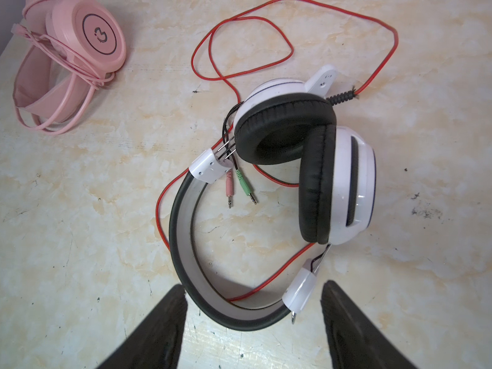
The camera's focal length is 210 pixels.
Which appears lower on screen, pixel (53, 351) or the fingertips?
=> pixel (53, 351)
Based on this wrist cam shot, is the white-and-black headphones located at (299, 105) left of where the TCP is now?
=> no
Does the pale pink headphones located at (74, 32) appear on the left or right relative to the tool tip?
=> left
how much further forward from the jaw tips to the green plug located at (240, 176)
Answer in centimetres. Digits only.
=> 17.0
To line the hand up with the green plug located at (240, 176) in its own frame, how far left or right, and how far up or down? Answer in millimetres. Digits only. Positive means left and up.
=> (13, -31)
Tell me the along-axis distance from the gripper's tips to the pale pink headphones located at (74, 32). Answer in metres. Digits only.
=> 0.287
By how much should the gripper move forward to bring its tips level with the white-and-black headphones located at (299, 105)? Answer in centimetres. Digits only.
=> 11.4
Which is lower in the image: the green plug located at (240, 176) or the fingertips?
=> the fingertips
